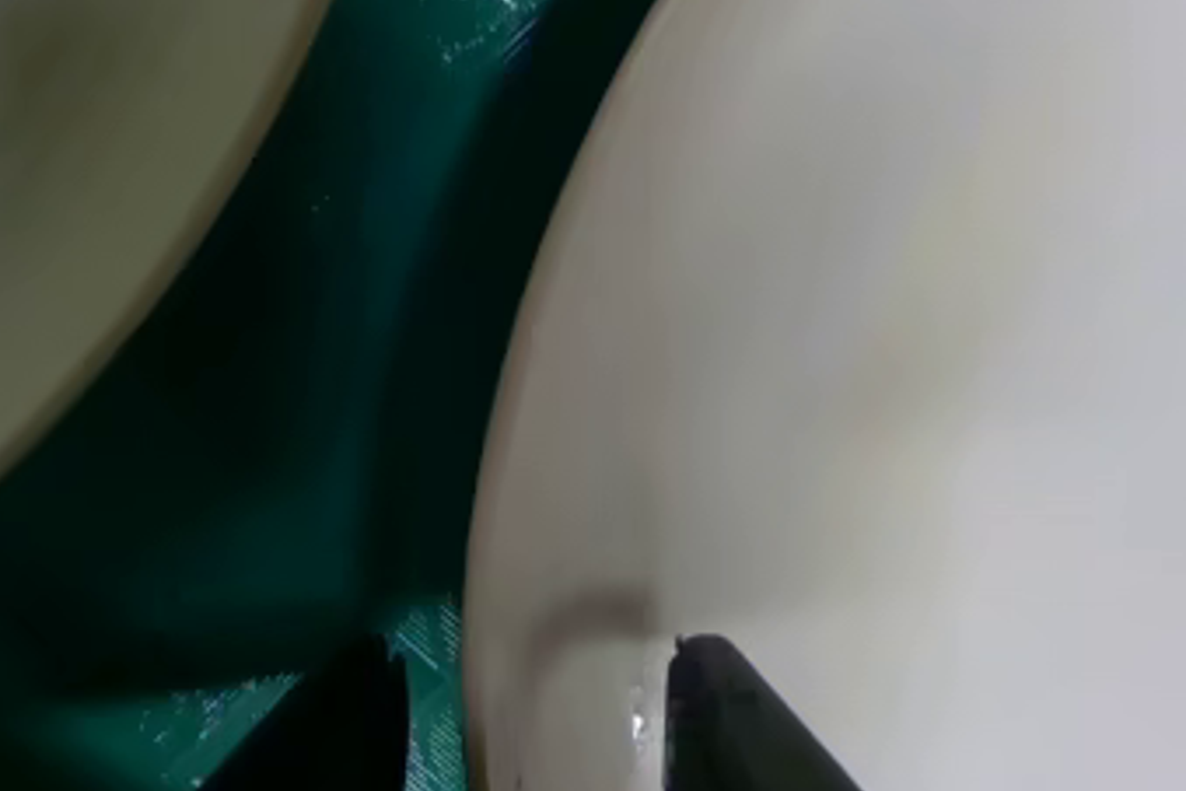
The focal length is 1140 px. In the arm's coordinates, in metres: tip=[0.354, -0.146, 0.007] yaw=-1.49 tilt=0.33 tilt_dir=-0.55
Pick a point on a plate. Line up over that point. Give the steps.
Plate: at (1079, 386)
Where the gripper would land: (506, 637)
Offset right in the picture ~ 0.062 m
Offset up in the picture ~ 0.018 m
Picture right, in the arm's axes = (cos(yaw), sin(yaw)) = (cos(-1.49), sin(-1.49)) = (0.081, -0.997)
Picture up, in the arm's axes = (-sin(yaw), cos(yaw)) = (0.997, 0.081)
Move = offset right * picture right + offset up * picture up = 0.062 * (0.081, -0.997) + 0.018 * (0.997, 0.081) = (0.023, -0.060) m
Goal = tip + move = (0.354, -0.146) + (0.023, -0.060) = (0.377, -0.206) m
Distance to move = sqrt(0.023**2 + (-0.060)**2) = 0.064 m
Lined up to begin with (within 0.02 m)? 0.064 >= 0.02, so no
